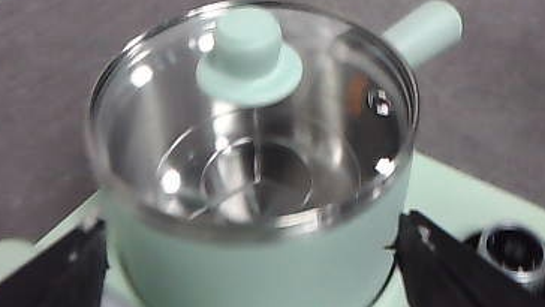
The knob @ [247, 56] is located 18 cm from the end effector's fingertips.
